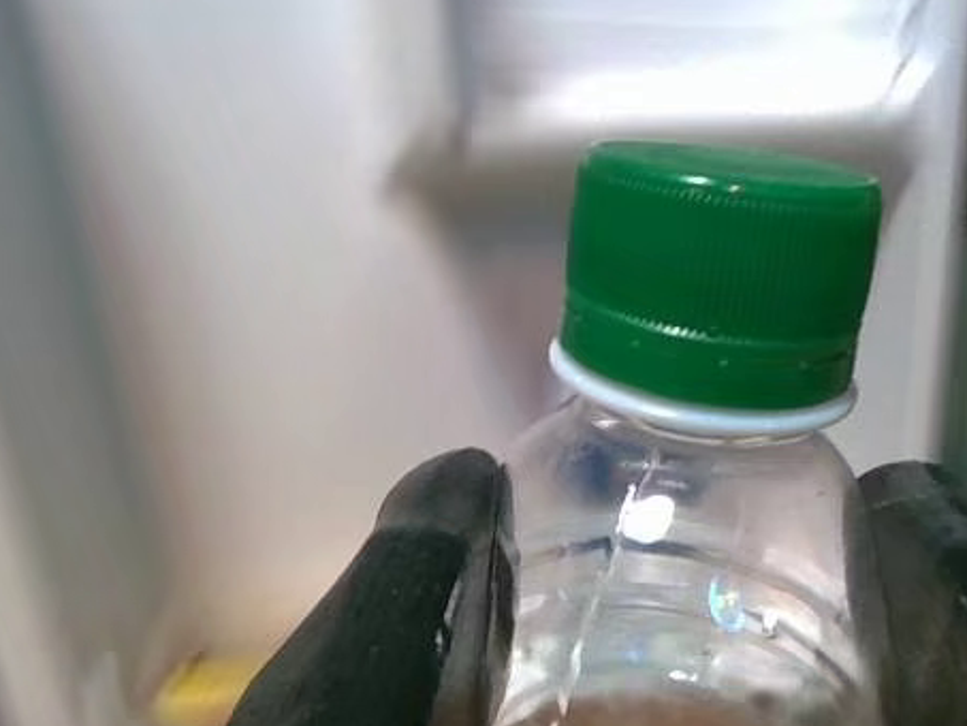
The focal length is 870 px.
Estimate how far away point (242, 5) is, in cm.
25.2
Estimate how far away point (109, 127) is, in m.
0.257
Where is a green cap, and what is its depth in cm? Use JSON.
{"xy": [720, 276], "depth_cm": 7.2}
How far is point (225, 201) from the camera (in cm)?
27.1
